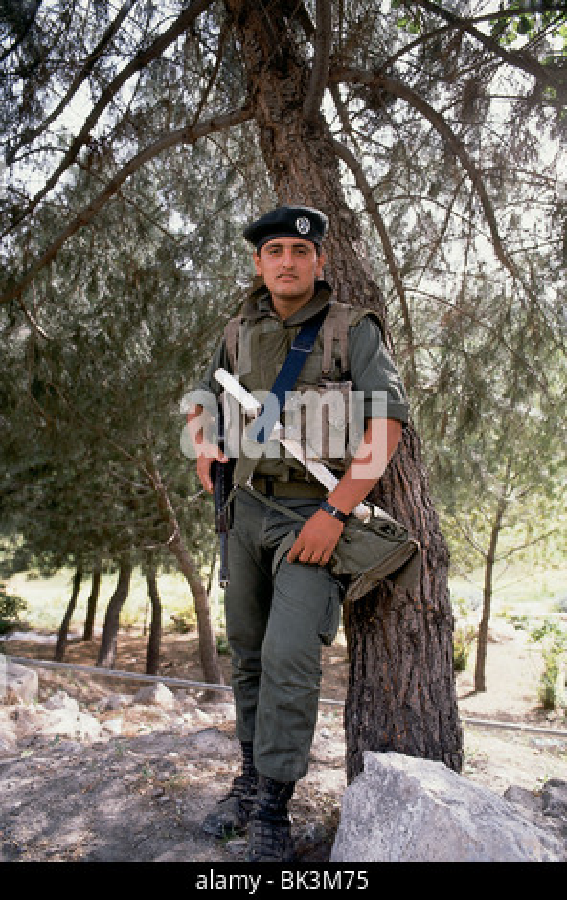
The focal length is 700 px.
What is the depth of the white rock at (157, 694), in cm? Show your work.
Edge pixels: (135, 693), (175, 701)
Physical size ≈ 36.3 cm
Apparent size = √((175 − 135)² + (701 − 693)²) = 41 px
Depth = focal length × physical size / apparent size = 700 × 36.3 / 41 = 619.8 cm
